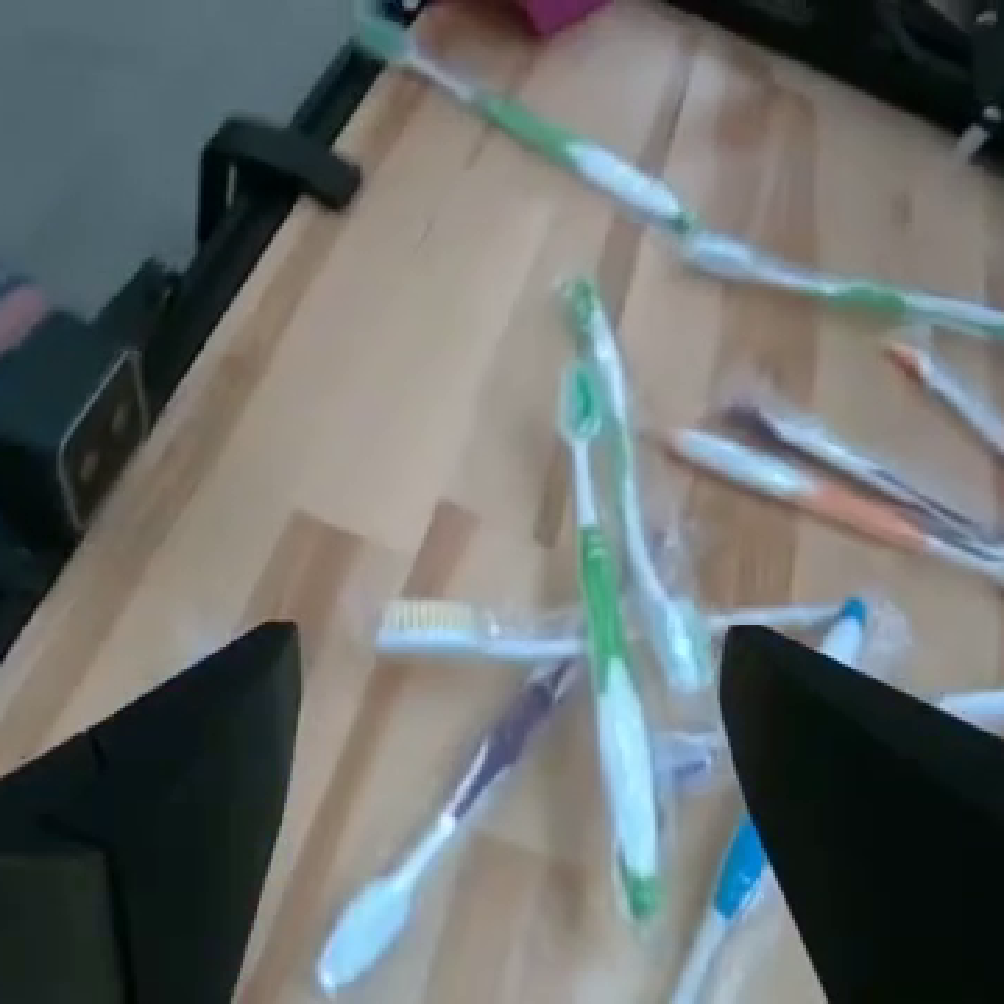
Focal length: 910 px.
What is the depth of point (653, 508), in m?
0.336
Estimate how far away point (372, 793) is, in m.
0.260
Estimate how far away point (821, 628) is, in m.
0.318
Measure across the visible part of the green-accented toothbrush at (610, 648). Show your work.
Actual span ≈ 17.8 cm
Opposite edges: (572, 364), (647, 919)
Apparent span = √((647 − 572)² + (919 − 364)²) = 560 px
